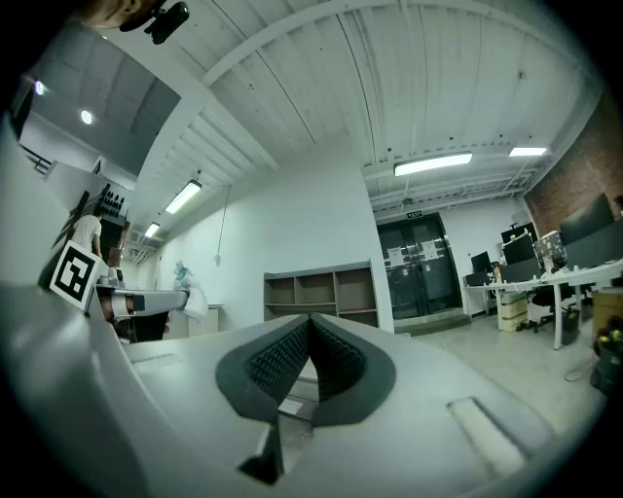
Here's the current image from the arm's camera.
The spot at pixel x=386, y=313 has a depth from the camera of 87.7 cm.
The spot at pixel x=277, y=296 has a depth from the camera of 123.4 cm.
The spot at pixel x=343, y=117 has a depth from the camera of 131.8 cm.
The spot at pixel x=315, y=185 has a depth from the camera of 142.2 cm.
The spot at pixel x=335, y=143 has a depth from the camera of 149.4 cm.
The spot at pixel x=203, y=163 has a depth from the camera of 168.6 cm.
